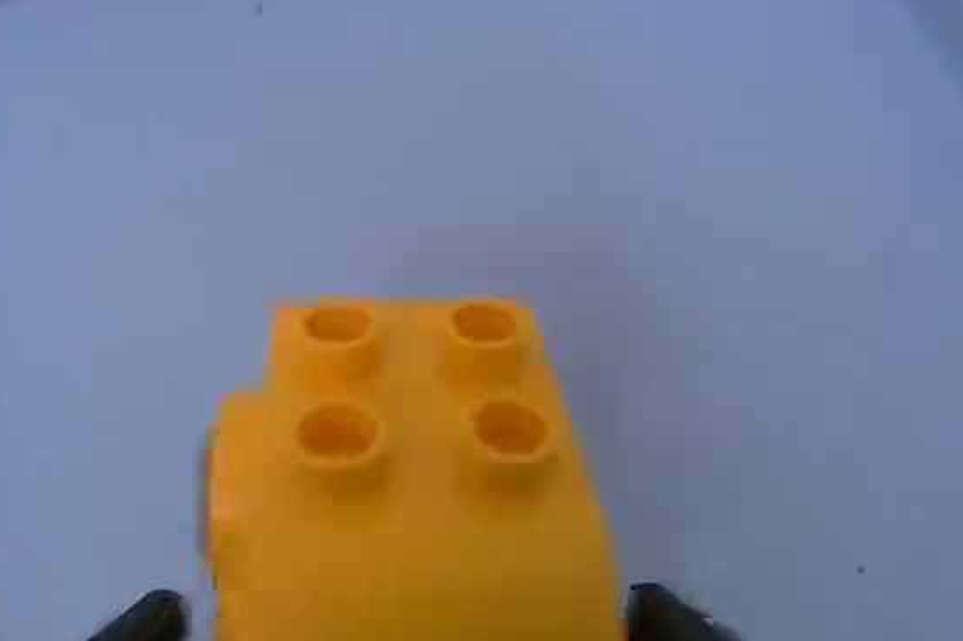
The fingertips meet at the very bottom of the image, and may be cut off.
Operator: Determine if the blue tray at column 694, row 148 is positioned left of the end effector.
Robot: No.
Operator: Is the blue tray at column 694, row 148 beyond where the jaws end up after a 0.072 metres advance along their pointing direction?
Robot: Yes.
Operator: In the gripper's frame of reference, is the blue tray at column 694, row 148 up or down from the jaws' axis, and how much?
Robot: 0.048 metres up.
